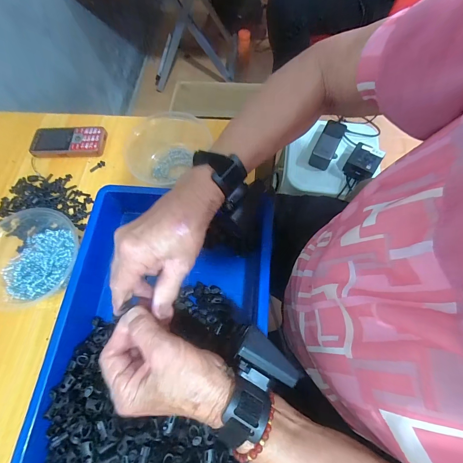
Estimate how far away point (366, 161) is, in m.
0.668
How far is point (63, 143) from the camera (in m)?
0.466
